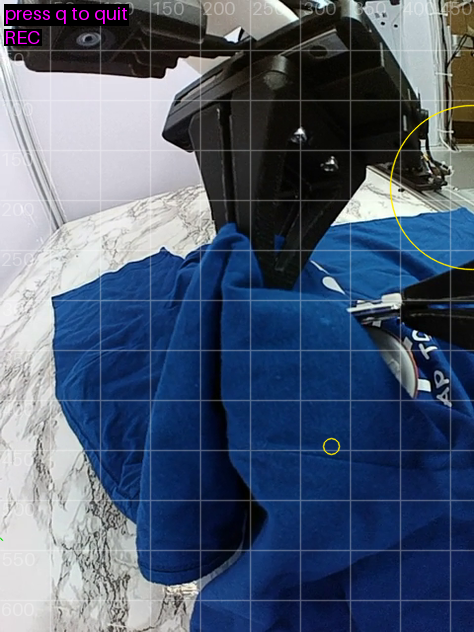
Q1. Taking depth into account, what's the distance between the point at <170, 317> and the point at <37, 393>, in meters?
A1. 0.152

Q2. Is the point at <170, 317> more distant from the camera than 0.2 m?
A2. Yes.

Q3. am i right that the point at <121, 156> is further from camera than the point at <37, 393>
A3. Yes.

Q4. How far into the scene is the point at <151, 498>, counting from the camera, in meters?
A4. 0.104

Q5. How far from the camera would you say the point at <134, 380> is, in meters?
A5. 0.256

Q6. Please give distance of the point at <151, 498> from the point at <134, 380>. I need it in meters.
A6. 0.162

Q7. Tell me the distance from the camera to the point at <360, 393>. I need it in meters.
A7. 0.079

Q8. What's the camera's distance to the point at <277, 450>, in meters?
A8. 0.081

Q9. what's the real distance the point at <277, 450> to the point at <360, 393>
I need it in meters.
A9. 0.026

